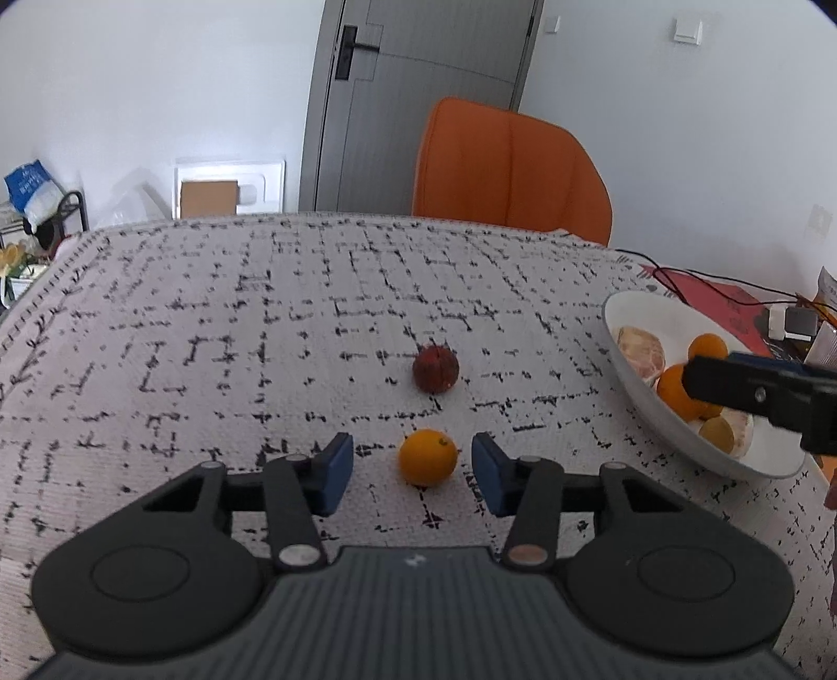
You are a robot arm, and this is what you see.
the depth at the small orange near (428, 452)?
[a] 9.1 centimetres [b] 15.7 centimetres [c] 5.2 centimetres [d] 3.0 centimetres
b

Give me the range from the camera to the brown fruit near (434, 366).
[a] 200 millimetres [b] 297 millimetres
a

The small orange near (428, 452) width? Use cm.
2.4 centimetres.

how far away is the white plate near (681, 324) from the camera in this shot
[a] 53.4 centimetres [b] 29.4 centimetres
b

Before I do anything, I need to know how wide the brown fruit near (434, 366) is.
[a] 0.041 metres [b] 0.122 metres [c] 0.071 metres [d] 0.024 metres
d

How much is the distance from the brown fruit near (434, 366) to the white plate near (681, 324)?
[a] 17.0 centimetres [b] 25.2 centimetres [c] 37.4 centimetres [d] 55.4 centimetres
b

